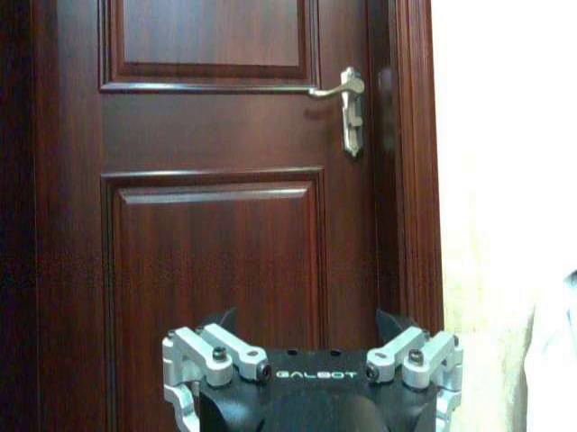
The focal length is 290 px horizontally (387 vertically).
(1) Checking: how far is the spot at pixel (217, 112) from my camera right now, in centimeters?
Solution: Approx. 60.5 centimeters.
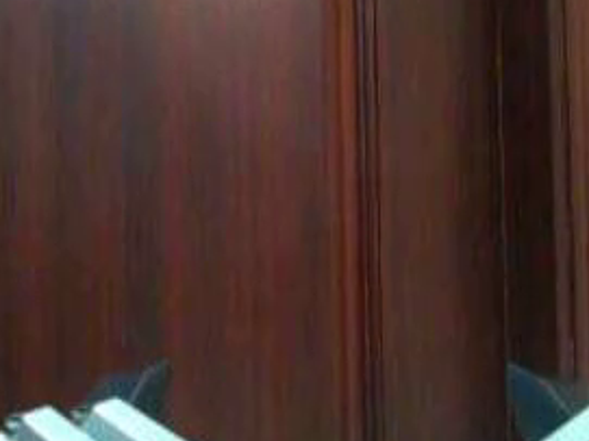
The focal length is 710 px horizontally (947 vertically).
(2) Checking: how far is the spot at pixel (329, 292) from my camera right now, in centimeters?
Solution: Approx. 63.2 centimeters.
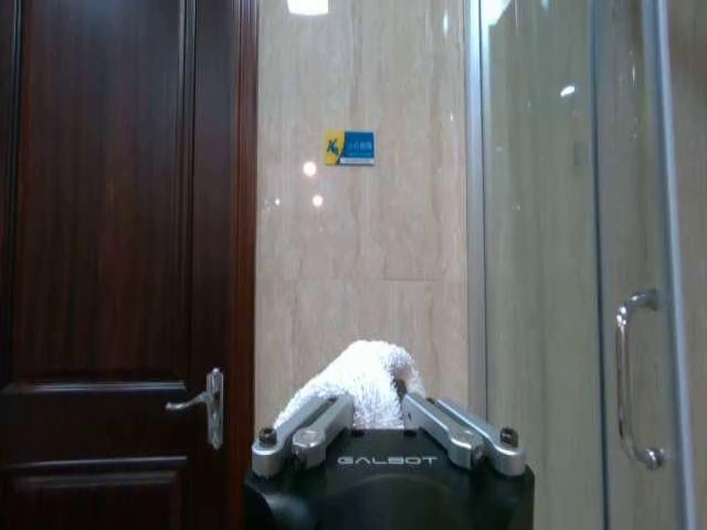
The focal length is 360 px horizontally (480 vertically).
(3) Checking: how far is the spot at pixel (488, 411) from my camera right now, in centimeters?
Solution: Approx. 79.9 centimeters.
